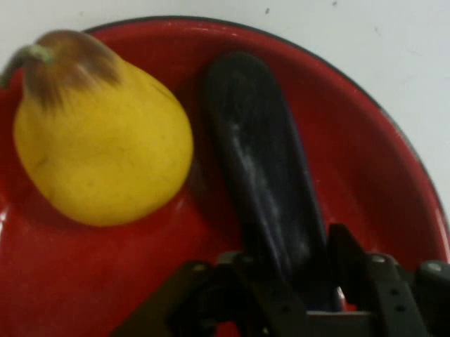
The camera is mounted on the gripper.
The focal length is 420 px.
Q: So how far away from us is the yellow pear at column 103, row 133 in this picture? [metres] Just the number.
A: 0.160
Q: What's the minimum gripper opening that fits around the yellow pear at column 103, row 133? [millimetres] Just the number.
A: 68
